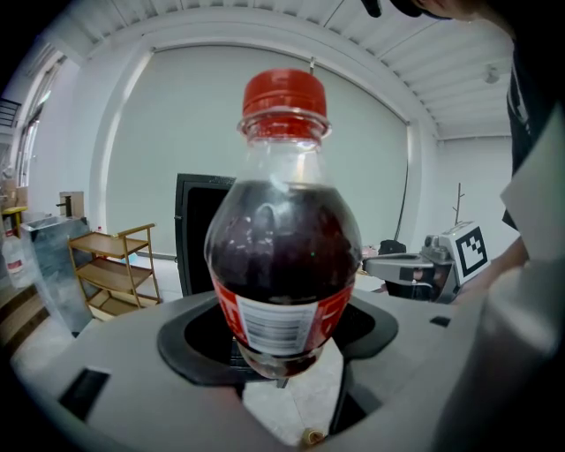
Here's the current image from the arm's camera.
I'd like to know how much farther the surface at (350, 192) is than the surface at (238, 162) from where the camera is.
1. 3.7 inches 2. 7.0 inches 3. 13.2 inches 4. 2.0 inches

3

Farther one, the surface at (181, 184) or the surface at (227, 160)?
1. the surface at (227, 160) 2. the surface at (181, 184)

1

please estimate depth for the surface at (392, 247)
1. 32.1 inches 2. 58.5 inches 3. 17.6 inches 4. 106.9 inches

2

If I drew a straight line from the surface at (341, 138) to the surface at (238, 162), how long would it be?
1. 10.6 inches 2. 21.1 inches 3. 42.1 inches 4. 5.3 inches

3

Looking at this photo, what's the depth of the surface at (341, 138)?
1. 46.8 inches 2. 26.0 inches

1

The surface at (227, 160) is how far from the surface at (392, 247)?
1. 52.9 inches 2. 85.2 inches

2

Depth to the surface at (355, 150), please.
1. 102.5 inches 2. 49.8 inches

2

